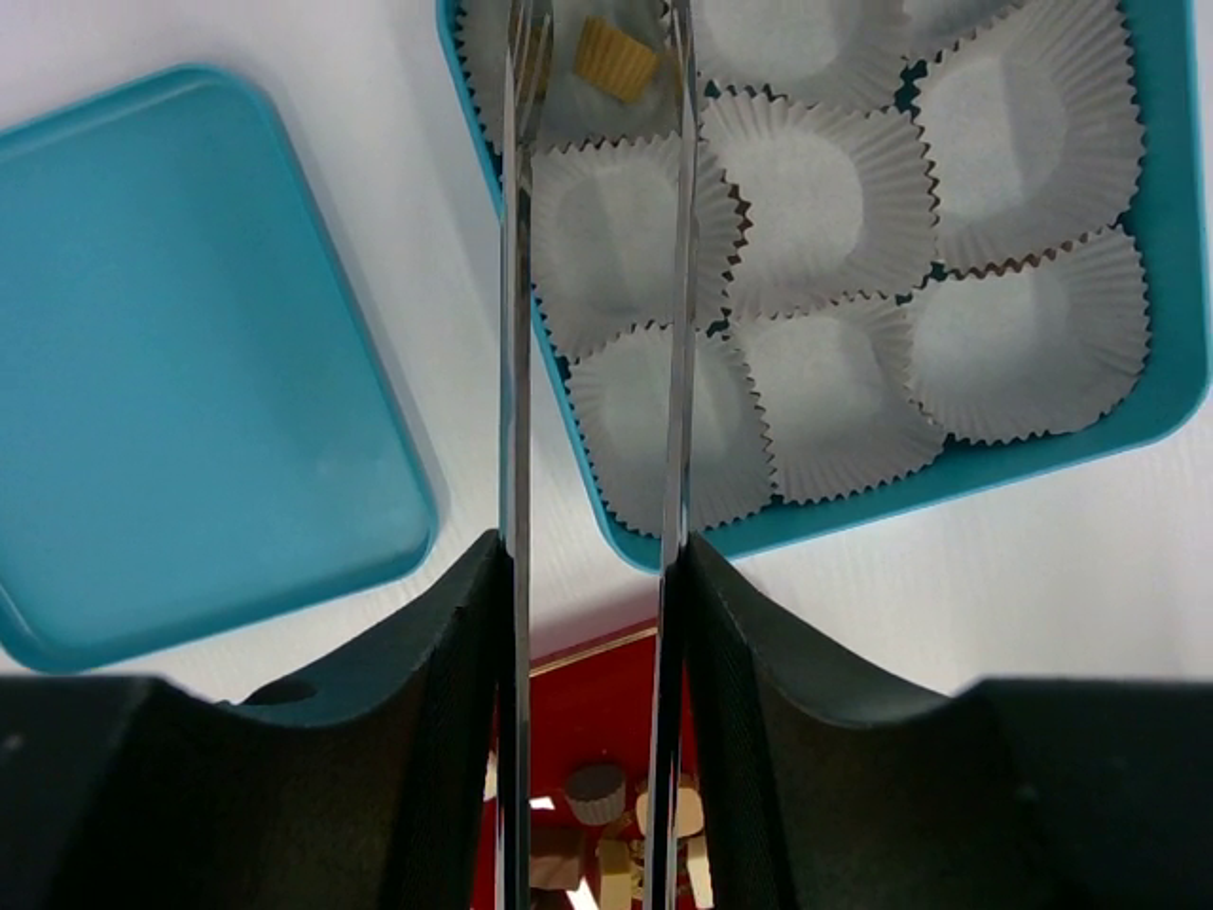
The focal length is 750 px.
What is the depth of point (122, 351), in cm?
26.5
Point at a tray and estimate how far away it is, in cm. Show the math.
Pixel: (213, 474)
Edges: (77, 105), (232, 626)
Apparent span = sqrt((232 - 77)^2 + (626 - 105)^2) = 544 px
True span ≈ 19.3 cm
Distance = focal length * true span / apparent span = 750 * 19.3 / 544 = 26.6 cm
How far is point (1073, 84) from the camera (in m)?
0.221
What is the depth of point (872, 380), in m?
0.260
